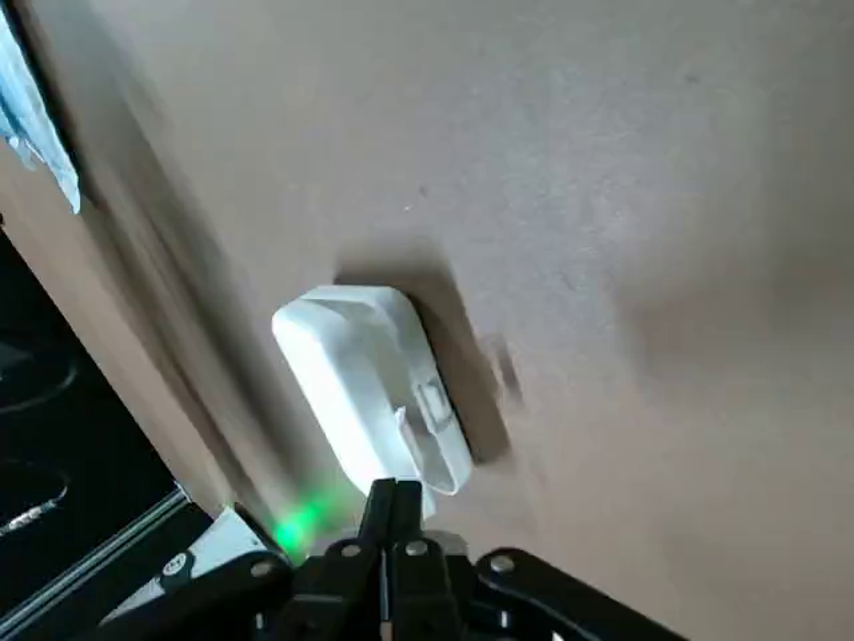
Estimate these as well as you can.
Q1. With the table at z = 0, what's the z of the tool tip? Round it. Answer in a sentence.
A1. The drop is 7 centimeters.

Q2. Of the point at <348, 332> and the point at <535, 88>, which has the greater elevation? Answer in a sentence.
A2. It's the point at <348, 332>.

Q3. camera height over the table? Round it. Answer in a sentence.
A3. It's 13 centimeters up.

